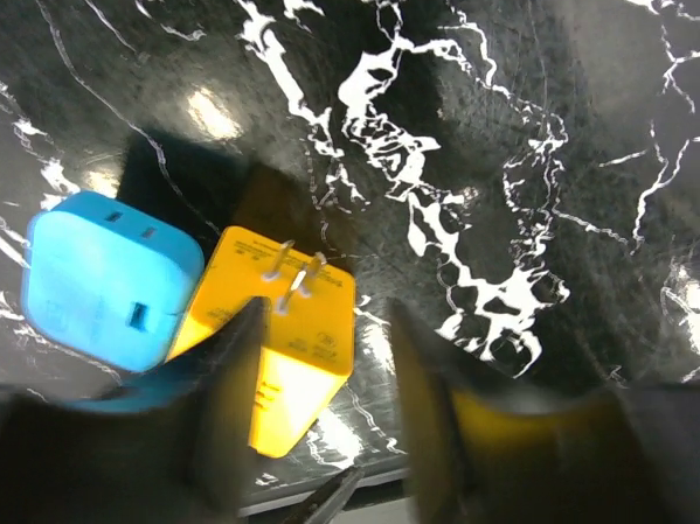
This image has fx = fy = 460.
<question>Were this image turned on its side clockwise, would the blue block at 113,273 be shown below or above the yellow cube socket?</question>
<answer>above</answer>
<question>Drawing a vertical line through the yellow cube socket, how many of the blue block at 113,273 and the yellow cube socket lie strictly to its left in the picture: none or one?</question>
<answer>one</answer>
